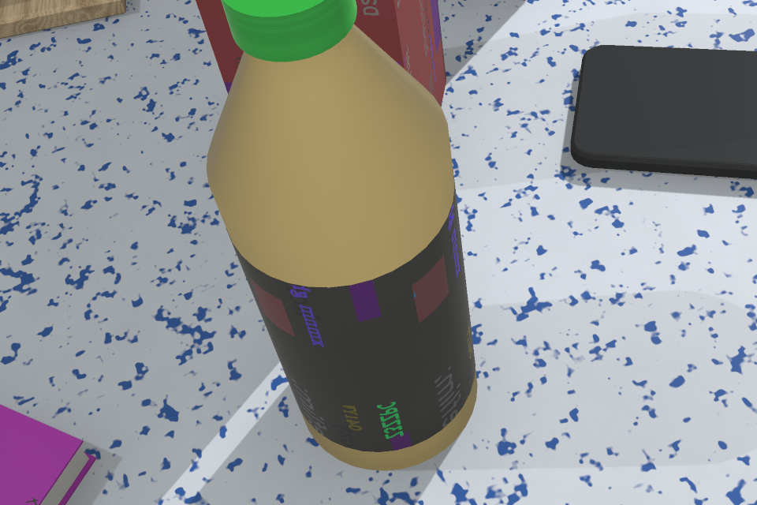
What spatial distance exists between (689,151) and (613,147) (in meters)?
0.03

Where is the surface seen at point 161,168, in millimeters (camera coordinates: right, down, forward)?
(-99, -38, 463)

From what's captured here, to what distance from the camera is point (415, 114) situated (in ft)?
0.85

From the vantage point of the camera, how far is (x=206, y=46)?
1.671 feet

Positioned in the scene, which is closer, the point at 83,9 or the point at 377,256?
the point at 377,256

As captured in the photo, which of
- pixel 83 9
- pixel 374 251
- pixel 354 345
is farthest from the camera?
pixel 83 9

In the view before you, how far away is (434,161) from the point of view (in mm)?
262

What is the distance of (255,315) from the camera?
407 mm

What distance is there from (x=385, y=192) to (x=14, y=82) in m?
0.33

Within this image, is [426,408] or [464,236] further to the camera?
[464,236]

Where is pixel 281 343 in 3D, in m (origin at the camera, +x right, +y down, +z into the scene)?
(-0.029, 0.028, 0.310)

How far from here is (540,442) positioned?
357 millimetres

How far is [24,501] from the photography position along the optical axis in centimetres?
35.4

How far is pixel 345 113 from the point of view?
243 mm

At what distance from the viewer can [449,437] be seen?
1.171ft

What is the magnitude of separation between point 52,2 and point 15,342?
20.3 centimetres

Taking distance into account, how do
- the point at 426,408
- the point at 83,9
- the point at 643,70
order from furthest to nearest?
the point at 83,9, the point at 643,70, the point at 426,408

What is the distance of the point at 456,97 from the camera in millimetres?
465

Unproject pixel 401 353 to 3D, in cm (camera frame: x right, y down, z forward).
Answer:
(0.7, 3.0, 30.1)

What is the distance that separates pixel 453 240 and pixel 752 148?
183 millimetres

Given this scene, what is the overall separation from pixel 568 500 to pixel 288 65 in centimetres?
18.7

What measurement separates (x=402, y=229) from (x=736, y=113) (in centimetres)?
22.5

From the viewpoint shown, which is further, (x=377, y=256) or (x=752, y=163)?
(x=752, y=163)
